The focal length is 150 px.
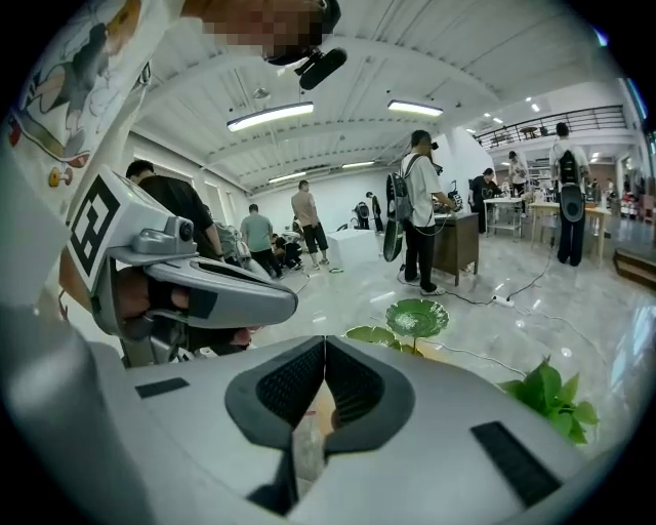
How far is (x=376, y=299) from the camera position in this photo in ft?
5.570

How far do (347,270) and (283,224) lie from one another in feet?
10.447

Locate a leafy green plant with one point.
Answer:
(548,395)

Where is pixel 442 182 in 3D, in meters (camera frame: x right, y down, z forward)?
(3.223, -2.234, 3.444)

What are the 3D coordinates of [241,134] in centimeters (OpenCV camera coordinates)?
(-152.0, -224.8, 205.9)

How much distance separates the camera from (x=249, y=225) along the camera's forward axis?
2597 millimetres

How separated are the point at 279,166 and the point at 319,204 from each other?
66.33 inches

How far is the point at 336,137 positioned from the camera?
3.045 m

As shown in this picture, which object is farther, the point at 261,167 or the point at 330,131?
the point at 261,167

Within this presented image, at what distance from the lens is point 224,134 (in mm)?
1869

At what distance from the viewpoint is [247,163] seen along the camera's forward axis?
3.188 metres

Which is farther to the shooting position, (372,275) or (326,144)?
(326,144)

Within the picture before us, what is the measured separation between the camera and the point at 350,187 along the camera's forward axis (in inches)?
189.72

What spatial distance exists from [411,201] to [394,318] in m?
1.277

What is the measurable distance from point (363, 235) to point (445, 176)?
3.145 metres

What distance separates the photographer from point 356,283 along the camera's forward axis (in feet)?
7.256

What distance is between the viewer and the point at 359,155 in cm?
403.6

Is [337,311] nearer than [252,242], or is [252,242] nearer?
[337,311]
